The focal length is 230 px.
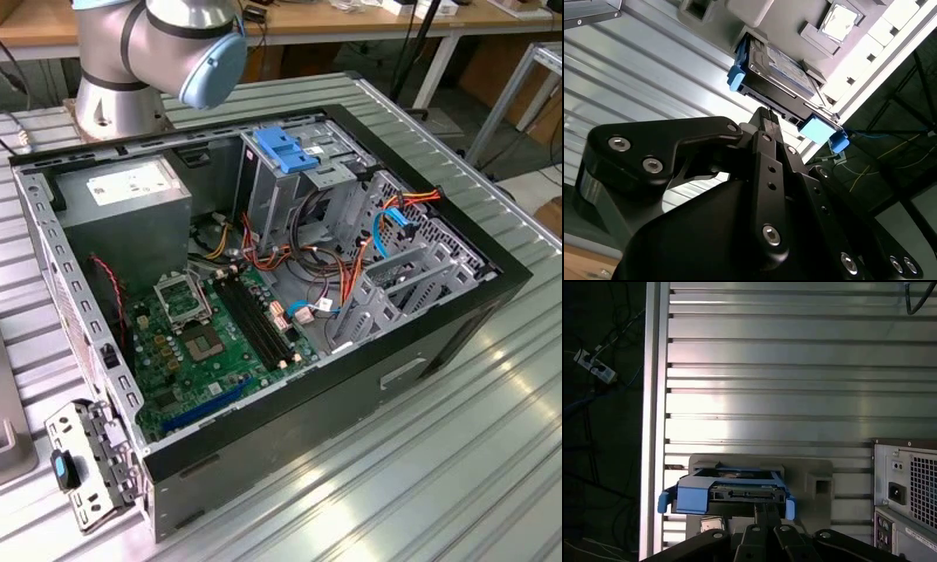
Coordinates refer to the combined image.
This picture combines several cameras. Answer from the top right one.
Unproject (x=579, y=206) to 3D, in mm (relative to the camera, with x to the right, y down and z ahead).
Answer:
(-59, 24, 79)

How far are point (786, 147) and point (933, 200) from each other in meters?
1.750

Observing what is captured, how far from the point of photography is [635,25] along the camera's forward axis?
30.3 centimetres

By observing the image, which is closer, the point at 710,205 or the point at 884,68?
the point at 710,205

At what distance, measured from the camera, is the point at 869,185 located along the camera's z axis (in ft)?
5.121

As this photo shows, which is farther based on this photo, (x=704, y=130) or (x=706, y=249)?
(x=704, y=130)

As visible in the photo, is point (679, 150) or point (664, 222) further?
point (679, 150)

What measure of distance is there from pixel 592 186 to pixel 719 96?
0.297m

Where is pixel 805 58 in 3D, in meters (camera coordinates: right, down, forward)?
(0.076, -0.110, 0.315)

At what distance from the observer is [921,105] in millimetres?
1223

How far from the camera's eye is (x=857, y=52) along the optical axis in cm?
31.9

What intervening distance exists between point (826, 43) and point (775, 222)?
11.28 inches

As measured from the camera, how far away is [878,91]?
3.941 ft

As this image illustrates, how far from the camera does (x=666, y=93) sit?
13.99 inches

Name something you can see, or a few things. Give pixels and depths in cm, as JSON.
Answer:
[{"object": "disk", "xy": [776, 75], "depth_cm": 20.3}]

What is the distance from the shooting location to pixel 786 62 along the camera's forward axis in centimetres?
27.1

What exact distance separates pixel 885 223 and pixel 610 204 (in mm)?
1948

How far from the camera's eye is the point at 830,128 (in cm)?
20.0
